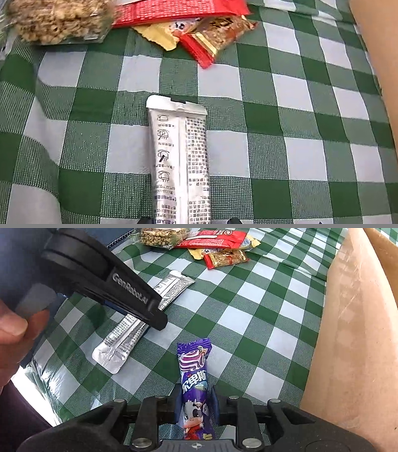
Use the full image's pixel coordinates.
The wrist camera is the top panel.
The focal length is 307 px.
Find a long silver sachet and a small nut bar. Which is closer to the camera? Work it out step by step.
Long silver sachet: pixel (180, 185), depth ≈ 16.9 cm
Small nut bar: pixel (222, 32), depth ≈ 22.2 cm
Depths: 16.9 < 22.2
Closer to the camera: long silver sachet
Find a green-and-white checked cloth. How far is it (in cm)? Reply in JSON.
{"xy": [283, 123], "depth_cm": 21.7}
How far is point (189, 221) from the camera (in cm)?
16.2
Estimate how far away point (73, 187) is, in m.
0.168
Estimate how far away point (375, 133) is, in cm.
23.5
